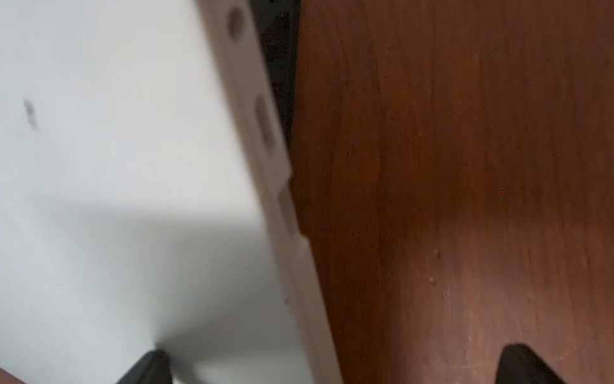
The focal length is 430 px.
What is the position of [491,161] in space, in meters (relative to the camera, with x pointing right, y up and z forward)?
(0.060, 0.010, 0.135)

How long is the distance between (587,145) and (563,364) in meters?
0.064

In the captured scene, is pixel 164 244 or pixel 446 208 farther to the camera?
pixel 446 208

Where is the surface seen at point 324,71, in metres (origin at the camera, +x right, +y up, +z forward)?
(0.007, 0.044, 0.160)

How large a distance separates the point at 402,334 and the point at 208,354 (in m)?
0.085

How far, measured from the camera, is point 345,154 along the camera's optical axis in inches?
6.33

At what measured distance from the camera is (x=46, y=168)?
0.075 metres

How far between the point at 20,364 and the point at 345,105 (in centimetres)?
16.8

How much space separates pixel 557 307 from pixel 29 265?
14.6 centimetres

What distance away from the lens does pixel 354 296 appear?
0.547 feet

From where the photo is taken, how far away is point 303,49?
0.164m

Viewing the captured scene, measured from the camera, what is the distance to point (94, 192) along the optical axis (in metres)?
0.073

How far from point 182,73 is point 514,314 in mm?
131

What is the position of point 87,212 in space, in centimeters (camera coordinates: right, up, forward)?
(-3.7, -0.3, 7.9)

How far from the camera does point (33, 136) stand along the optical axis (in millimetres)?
70

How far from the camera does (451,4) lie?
0.133 m

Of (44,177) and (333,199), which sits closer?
(44,177)

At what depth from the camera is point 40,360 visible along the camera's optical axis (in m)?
0.174

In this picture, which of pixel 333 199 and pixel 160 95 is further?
pixel 333 199

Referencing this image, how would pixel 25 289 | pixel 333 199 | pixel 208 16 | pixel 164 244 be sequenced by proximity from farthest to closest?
pixel 333 199 > pixel 25 289 > pixel 164 244 > pixel 208 16

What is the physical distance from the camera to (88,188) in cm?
7.3

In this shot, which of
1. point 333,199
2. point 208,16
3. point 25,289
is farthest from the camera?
point 333,199

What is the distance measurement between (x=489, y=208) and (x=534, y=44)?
0.166ft
